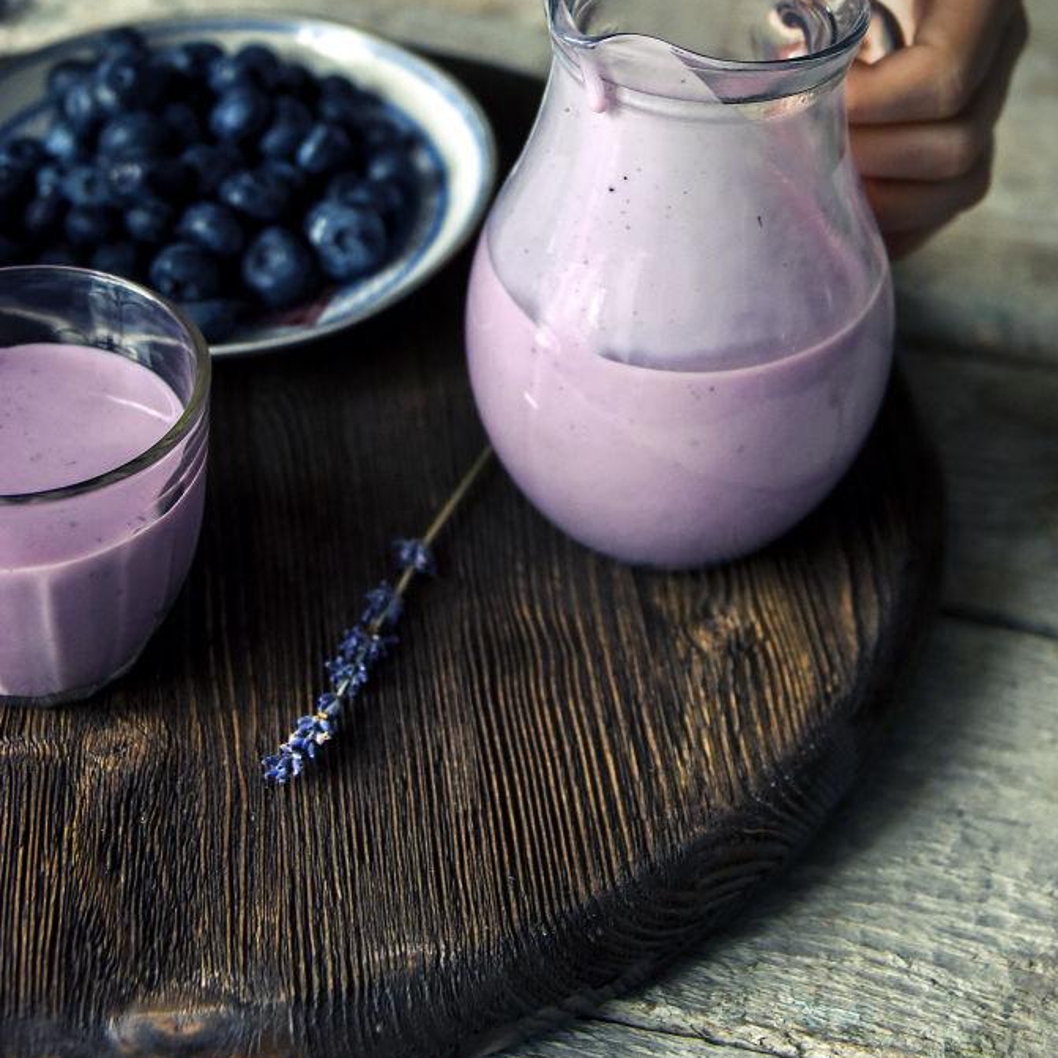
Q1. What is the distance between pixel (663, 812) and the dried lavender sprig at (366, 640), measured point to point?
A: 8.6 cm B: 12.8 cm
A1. A

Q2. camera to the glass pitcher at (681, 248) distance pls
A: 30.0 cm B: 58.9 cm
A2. B

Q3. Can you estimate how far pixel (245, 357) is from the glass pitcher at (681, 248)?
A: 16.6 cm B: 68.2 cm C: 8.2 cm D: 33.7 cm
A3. A

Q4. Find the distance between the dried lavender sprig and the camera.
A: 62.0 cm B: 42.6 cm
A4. A

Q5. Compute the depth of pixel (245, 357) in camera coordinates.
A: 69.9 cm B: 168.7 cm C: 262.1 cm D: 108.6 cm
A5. A

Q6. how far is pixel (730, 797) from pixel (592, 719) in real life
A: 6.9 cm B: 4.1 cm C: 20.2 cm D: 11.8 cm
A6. B

